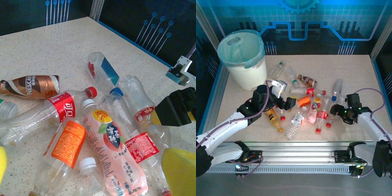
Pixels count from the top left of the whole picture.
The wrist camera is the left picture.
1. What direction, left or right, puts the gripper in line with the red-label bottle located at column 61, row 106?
left
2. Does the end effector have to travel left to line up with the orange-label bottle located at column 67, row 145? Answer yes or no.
yes
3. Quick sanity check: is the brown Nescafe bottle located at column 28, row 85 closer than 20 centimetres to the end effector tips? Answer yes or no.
no
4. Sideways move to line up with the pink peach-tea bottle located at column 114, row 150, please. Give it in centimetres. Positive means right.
5.5
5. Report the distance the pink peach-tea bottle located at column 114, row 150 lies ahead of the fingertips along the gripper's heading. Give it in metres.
0.145
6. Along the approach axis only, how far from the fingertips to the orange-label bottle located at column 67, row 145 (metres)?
0.139
